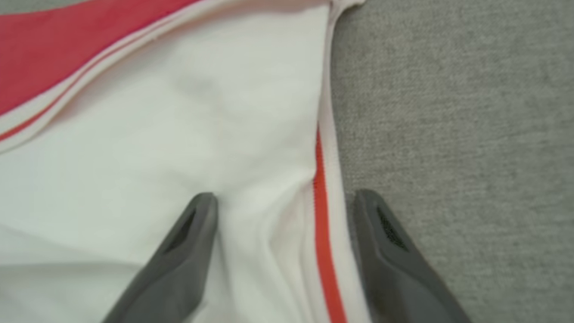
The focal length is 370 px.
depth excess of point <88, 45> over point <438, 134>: 2.8 cm
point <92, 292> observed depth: 9.2 cm
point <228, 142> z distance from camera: 10.4 cm
